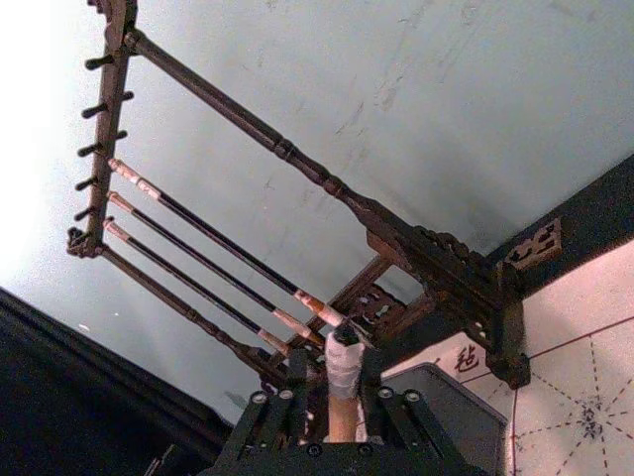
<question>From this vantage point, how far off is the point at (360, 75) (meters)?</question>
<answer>0.321 meters</answer>
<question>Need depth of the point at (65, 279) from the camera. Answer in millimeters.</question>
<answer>795 millimeters</answer>
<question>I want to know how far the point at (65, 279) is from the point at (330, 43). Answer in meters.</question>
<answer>0.752 meters</answer>
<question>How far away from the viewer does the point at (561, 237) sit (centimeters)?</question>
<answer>28.6 centimeters</answer>
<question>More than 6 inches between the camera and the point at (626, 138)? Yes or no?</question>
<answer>yes</answer>
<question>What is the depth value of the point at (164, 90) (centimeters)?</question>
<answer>40.6 centimeters</answer>
